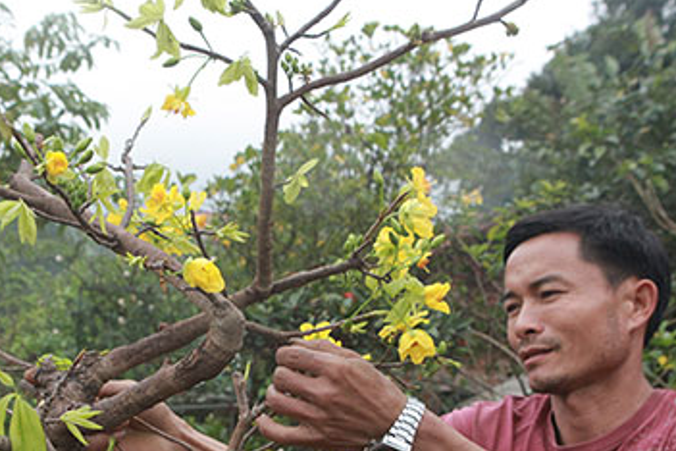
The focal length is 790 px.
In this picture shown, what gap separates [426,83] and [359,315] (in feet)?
18.6

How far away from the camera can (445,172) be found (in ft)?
32.9

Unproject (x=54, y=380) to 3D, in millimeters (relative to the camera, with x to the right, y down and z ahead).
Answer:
(-416, 227, 1113)

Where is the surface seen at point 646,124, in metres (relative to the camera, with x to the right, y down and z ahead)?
(2.05, -0.66, 5.78)

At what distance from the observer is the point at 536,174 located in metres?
9.68

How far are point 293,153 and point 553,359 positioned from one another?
5.27 m

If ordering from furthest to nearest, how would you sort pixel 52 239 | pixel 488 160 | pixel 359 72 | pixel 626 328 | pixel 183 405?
pixel 488 160 → pixel 52 239 → pixel 183 405 → pixel 626 328 → pixel 359 72

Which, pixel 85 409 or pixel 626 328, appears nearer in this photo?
pixel 85 409

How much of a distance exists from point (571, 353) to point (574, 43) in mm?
15471

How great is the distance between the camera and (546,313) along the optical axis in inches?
65.8

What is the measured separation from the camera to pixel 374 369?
1.24 m

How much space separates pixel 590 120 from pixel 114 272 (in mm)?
3756

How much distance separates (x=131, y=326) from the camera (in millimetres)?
5279

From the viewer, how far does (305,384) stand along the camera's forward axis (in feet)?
3.98

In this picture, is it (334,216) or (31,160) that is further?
(334,216)

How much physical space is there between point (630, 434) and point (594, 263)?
36 cm

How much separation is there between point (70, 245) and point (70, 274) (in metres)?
0.30

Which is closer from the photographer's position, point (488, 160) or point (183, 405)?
point (183, 405)

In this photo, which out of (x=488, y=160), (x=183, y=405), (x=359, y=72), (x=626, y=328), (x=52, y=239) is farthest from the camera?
(x=488, y=160)

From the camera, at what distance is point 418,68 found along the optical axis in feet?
22.7

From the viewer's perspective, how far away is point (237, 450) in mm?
1001

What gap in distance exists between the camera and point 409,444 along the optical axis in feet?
4.03

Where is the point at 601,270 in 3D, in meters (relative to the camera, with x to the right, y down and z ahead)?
(0.54, 0.10, 1.72)
